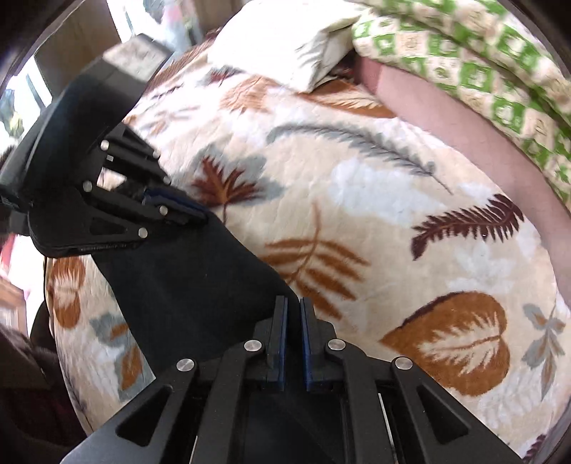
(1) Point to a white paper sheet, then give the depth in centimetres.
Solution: Not in view
(2) At which pixel can you see a dusty-pink sheet, and how far away, in centimetres?
Solution: [445, 118], 23 centimeters
